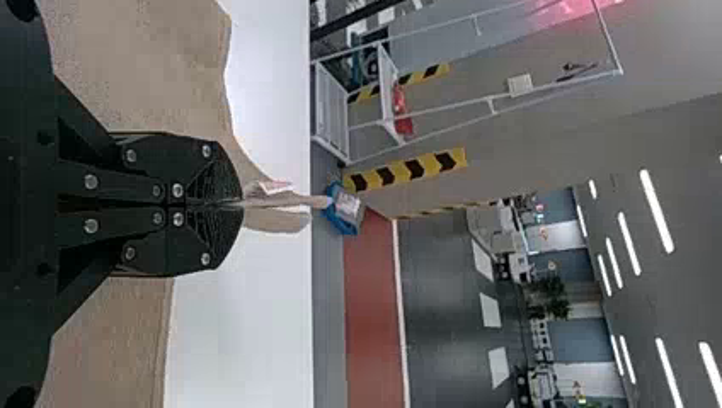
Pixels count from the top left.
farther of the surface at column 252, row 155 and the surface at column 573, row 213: surface at column 573, row 213
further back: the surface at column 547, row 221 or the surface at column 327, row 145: surface at column 547, row 221
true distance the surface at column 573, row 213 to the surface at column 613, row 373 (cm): 473
